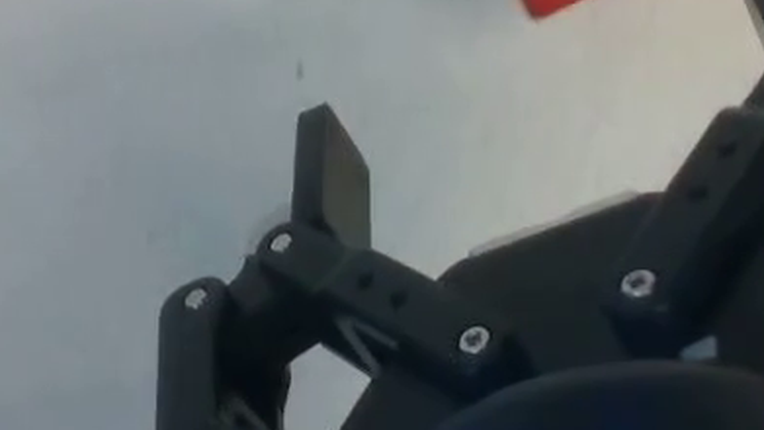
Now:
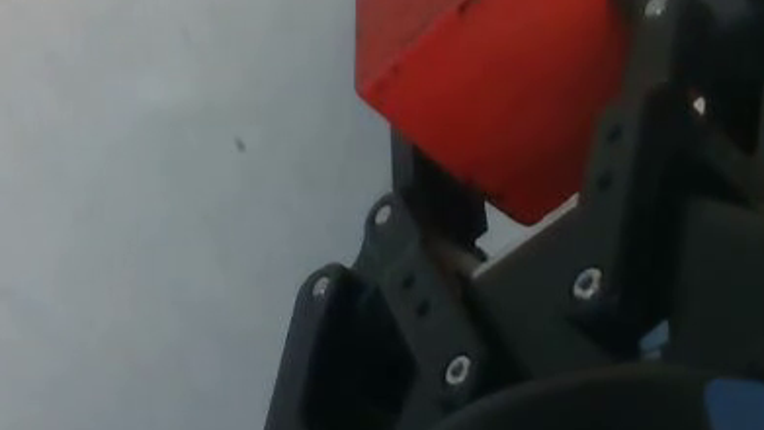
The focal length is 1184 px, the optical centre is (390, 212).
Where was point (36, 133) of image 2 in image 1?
[82, 22]
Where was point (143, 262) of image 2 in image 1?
[160, 175]
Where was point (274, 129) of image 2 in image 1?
[341, 62]
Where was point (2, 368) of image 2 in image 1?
out of view
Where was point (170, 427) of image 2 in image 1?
[139, 345]
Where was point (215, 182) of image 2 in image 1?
[263, 105]
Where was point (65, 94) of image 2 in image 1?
out of view
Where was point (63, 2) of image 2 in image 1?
out of view
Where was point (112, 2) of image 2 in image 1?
out of view
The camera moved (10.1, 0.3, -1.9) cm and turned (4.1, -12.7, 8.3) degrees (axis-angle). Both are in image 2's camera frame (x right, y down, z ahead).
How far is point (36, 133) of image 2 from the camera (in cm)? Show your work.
Match in image 1: (82, 22)
Lens distortion: small
Without the rotation = (82, 22) rotated by (-4.1, 12.7, -8.3) degrees = (335, 139)
Parallax in x = 335 - 36 = 299 px
Pixels from centre = 335 - 390 = -55 px
Depth = (focal length * move right - pixels from centre * move ahead) / parallax = (1184 * 10.1 - (-55) * (-1.9)) / 299 = (11958.4 - 104.5) / 299 = 11853.9 / 299 = 39.6 cm
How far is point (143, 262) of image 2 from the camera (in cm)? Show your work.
Match in image 1: (160, 175)
Lens distortion: small
Without the rotation = (160, 175) rotated by (-4.1, 12.7, -8.3) degrees = (428, 274)
Parallax in x = 428 - 143 = 285 px
Pixels from centre = 428 - 390 = 38 px
Depth = (focal length * move right - pixels from centre * move ahead) / parallax = (1184 * 10.1 - 38 * (-1.9)) / 285 = (11958.4 - (-72.2)) / 285 = 12030.6 / 285 = 42.2 cm
